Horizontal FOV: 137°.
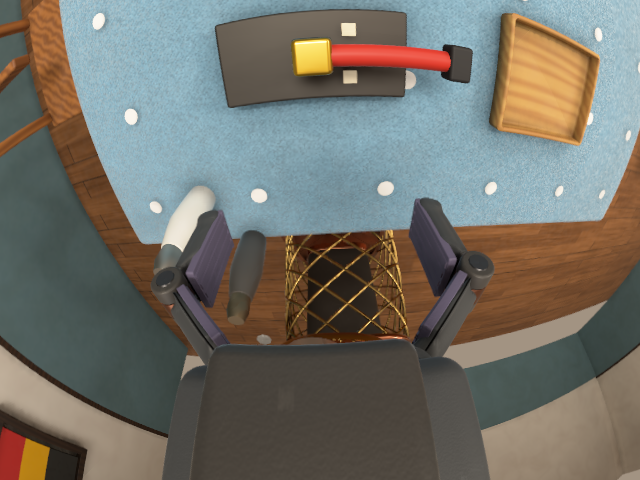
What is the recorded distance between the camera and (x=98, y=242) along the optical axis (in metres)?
1.42

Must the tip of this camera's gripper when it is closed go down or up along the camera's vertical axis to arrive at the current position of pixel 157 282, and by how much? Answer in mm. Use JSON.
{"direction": "down", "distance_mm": 26}

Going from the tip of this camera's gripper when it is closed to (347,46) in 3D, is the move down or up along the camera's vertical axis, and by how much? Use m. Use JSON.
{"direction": "up", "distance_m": 0.162}

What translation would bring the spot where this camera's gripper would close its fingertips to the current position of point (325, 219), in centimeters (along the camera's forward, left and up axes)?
(31.3, -1.0, 2.5)

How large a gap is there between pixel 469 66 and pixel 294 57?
16.6 centimetres

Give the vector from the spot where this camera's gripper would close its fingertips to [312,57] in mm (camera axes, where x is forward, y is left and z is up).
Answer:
(58, 6, 149)

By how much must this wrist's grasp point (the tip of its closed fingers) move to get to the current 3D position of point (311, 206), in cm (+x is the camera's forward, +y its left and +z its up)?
(29.5, 1.3, 4.5)

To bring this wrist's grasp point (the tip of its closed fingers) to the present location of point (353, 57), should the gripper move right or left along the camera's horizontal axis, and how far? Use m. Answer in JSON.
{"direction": "right", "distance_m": 0.030}

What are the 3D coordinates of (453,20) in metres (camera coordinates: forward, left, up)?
(0.231, -0.172, 0.284)

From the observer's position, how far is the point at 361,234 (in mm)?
1212

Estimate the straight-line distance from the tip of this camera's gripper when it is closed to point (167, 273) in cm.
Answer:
7.7

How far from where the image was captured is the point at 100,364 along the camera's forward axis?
1.25 metres

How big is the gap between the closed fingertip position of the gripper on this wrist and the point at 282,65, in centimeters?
22.9

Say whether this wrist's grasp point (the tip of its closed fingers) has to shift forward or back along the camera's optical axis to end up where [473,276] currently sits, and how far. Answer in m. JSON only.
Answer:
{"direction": "back", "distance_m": 0.050}

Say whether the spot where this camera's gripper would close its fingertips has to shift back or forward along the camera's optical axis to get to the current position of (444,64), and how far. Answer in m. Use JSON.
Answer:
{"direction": "forward", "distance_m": 0.058}

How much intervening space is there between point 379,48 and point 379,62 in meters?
0.01

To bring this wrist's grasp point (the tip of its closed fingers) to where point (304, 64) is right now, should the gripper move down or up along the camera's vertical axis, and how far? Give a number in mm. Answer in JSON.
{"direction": "up", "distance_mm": 144}

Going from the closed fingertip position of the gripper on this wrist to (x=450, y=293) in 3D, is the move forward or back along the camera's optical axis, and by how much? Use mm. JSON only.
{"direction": "back", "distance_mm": 54}

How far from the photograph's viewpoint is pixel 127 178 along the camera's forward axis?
14.82 inches
